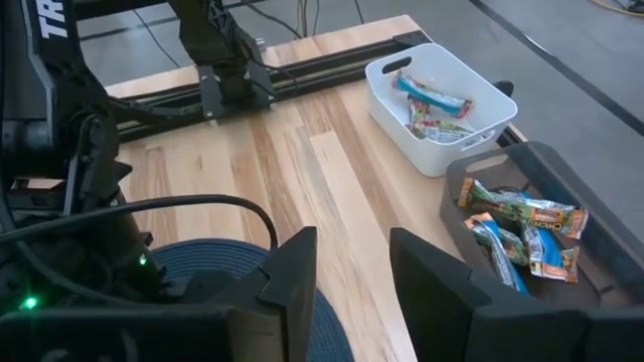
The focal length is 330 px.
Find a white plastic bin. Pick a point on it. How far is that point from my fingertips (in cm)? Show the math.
Where the fingertips would meet: pixel (355, 238), depth ≈ 10.9 cm
White plastic bin: pixel (437, 68), depth ≈ 53.6 cm
Forward = object depth - fingertip depth = 53.6 - 10.9 = 42.7 cm
Right of the fingertips ≈ 17.6 cm
Down from the fingertips ≈ -20.6 cm
Straight-line distance = √(forward² + right² + down²) = √(42.7² + 17.6² + (-20.6)²) = 50.6 cm
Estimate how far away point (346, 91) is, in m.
0.602
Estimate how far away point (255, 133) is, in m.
0.553
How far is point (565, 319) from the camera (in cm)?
3.9
